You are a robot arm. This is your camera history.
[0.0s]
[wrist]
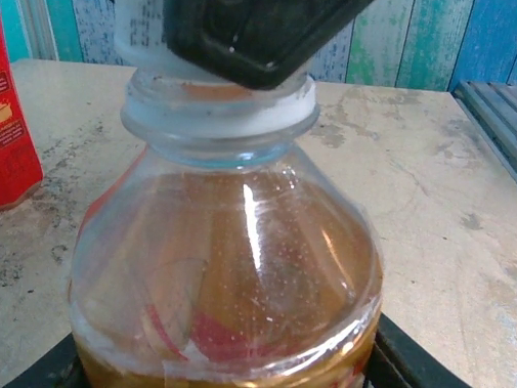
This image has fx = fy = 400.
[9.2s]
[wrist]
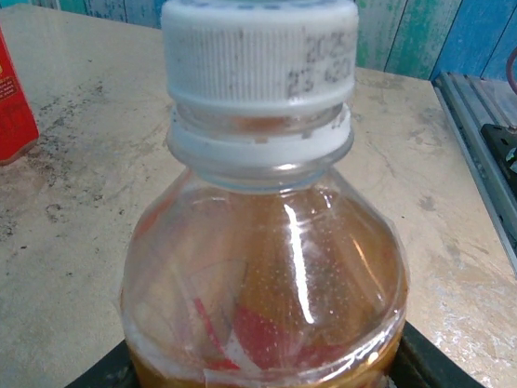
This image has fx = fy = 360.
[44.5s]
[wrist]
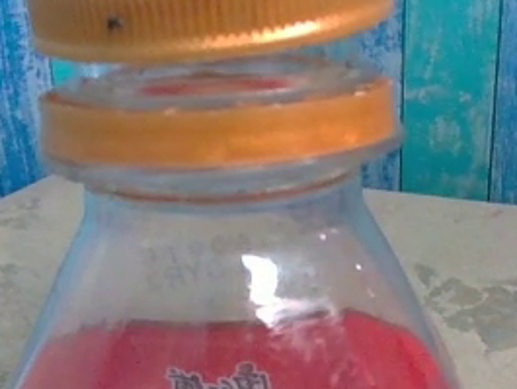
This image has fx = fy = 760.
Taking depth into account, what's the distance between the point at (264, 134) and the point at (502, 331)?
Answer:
Around 0.408 m.
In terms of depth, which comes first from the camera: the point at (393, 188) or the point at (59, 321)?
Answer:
It looks like the point at (59, 321) is nearer.
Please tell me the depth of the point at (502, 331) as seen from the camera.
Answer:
Roughly 0.441 m from the viewpoint.
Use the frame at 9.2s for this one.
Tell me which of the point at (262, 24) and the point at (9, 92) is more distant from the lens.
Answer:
The point at (9, 92) is farther.
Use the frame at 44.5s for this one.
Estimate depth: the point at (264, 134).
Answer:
The point at (264, 134) sits about 0.066 m away.
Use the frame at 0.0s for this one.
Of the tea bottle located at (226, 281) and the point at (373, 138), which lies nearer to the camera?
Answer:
That would be the tea bottle located at (226, 281).
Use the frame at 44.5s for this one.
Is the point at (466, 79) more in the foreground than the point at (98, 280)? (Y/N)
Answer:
N
